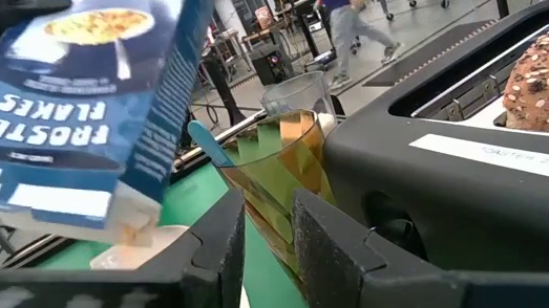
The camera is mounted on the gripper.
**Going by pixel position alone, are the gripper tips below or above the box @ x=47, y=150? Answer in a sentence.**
The gripper tips appear below the box @ x=47, y=150 in the 2D image.

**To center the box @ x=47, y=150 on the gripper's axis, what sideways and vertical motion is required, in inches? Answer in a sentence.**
The alignment correction needed for the box @ x=47, y=150 in the gripper's own frame is 6.3 in to the left and 1.7 in down.

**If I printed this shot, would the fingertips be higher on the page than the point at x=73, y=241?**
Yes.

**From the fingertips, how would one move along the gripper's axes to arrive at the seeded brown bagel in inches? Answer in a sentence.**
Along the gripper's own axes, the seeded brown bagel is offset from the fingertips by 5.3 in to the right, 1.0 in up and 2.5 in forward.

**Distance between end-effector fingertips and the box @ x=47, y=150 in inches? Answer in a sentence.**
The separation between the fingertips and the box measures 9.0 in.

